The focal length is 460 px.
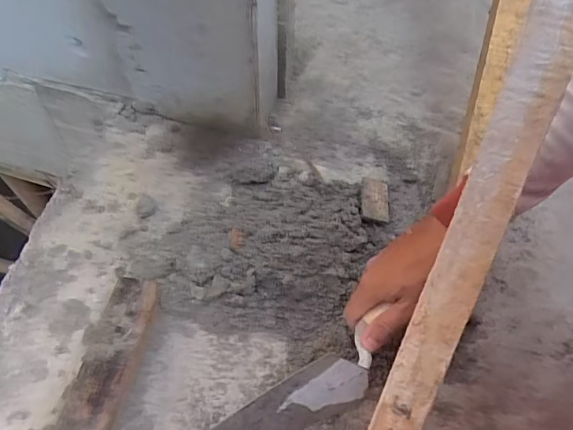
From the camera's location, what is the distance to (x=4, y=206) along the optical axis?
1195 mm

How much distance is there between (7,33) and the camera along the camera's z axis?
0.657m

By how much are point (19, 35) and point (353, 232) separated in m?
0.541

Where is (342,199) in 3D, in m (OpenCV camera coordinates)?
(0.075, -0.020, 0.616)

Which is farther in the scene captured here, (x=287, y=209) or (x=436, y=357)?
(x=287, y=209)

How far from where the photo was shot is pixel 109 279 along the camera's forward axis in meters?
0.575

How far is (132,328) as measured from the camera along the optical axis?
0.512 m

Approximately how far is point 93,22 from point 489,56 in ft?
1.657

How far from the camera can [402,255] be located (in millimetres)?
437

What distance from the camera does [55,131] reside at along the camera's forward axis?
2.690 ft

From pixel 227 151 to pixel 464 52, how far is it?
452mm

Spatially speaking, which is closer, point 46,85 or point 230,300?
point 230,300

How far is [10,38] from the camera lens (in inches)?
26.14

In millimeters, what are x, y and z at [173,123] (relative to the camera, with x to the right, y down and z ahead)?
(-171, -138, 701)

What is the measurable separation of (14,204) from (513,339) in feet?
3.846

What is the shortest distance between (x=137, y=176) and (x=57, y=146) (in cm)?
30.0

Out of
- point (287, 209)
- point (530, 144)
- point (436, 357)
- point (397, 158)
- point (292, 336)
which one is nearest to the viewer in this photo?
point (530, 144)

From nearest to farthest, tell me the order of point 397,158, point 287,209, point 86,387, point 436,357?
point 436,357
point 86,387
point 287,209
point 397,158

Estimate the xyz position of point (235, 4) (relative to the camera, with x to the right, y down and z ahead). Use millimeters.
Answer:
(-56, -230, 508)

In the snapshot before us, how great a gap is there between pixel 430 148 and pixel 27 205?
1.012m

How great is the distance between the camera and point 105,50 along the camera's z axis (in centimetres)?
62.4

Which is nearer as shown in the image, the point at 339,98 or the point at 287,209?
the point at 287,209

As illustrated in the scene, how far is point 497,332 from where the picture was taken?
0.548 meters
